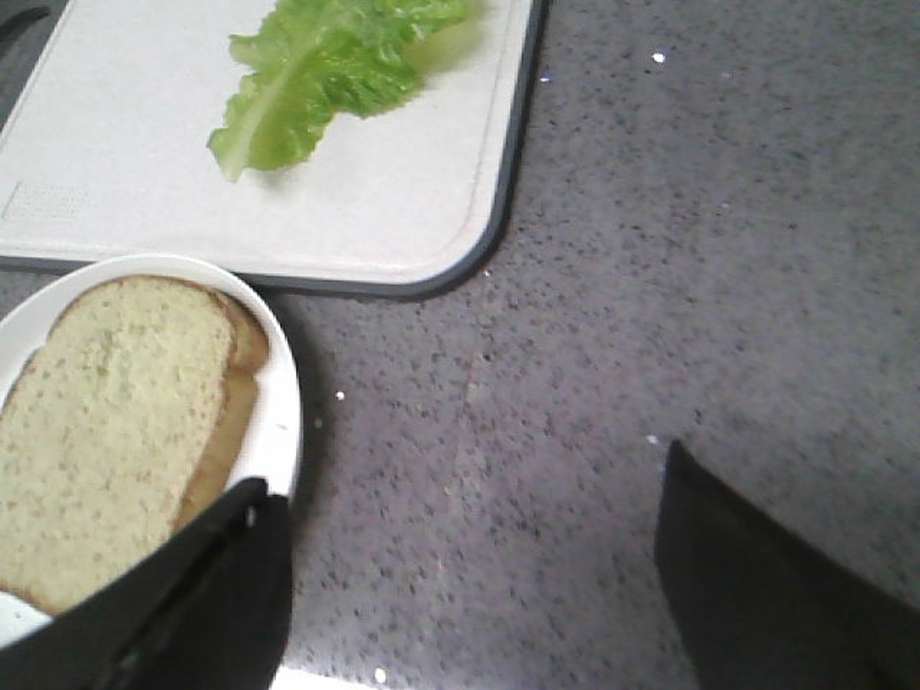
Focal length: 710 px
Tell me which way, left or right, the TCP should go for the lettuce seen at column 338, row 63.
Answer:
Left
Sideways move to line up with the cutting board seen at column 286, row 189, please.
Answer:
89 mm left
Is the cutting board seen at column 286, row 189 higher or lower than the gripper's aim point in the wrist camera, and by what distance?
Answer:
12 mm up
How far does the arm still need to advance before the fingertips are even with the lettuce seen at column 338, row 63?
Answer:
280 mm
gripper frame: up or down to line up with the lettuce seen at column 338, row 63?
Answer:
Up
